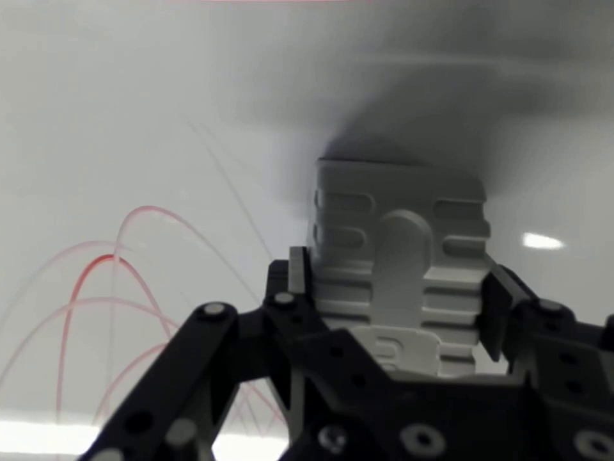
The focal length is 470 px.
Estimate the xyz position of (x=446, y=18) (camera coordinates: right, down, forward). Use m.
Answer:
(0.049, -0.075, 0.167)

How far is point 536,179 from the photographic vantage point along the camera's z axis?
0.193m

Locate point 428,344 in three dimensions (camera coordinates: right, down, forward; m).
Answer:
(0.041, 0.038, 0.159)

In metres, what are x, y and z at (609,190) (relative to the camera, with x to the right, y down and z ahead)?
(0.122, -0.016, 0.195)

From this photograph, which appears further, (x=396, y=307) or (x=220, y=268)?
(x=220, y=268)

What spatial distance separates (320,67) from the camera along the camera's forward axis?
0.174 m

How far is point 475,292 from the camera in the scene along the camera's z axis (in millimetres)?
158

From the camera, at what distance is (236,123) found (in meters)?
0.182

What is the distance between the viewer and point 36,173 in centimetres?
19.0

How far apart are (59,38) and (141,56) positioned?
0.031 metres

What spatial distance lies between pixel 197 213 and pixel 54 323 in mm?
96

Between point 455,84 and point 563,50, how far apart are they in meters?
0.038

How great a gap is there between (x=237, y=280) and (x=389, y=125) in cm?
9.5

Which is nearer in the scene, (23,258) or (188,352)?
(188,352)

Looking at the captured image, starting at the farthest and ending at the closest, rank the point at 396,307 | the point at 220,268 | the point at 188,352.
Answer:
the point at 220,268, the point at 396,307, the point at 188,352

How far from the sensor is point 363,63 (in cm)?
17.3

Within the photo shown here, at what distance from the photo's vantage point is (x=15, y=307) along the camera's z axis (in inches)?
8.55

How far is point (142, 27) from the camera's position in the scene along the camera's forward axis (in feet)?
0.549

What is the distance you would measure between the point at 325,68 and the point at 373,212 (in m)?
0.058

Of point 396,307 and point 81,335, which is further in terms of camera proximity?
point 81,335

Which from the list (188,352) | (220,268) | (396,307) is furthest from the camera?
(220,268)

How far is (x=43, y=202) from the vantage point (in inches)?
7.70

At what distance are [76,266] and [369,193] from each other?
0.456 ft
